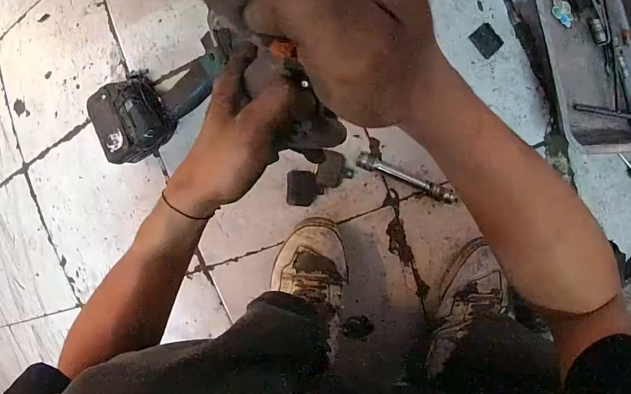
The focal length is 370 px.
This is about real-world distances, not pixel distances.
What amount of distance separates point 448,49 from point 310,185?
283 mm

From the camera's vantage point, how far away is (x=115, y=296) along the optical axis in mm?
257

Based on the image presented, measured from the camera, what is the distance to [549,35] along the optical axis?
1.331ft

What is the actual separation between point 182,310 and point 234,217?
192mm

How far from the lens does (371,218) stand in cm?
53.3

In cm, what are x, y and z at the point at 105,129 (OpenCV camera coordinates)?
(-28.9, -9.6, 45.4)

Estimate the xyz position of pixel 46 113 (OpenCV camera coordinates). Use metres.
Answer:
(-0.480, -0.155, 0.532)

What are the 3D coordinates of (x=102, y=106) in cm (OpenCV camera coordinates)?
(-29.4, -12.9, 44.7)

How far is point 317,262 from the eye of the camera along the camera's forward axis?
0.488 metres

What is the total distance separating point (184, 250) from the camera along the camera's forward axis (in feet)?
0.904

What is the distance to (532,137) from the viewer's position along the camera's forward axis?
1.636 feet

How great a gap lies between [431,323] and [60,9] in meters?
0.841

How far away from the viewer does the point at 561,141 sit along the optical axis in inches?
19.30

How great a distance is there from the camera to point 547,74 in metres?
0.478

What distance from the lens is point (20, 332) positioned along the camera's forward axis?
2.041ft
